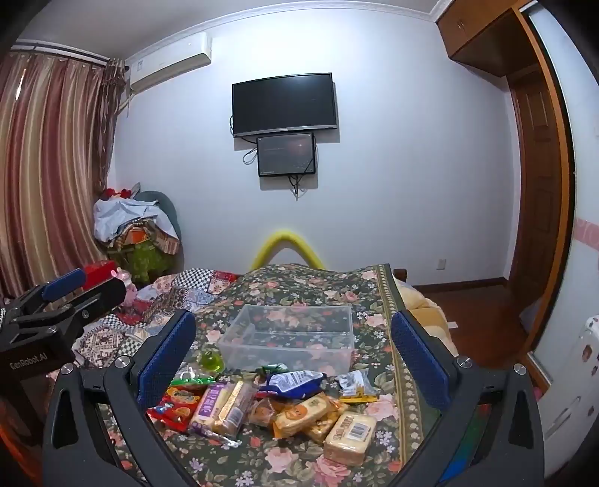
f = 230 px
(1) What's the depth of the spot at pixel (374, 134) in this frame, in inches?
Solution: roughly 54.6 in
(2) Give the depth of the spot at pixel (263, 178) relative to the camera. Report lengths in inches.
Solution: roughly 61.9 in
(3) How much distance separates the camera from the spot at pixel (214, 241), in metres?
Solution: roughly 1.745 m
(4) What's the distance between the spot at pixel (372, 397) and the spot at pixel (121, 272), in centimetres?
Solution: roughly 116.2 cm
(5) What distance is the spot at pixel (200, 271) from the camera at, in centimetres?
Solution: roughly 113.9 cm
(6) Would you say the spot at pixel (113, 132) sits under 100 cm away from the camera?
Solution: no
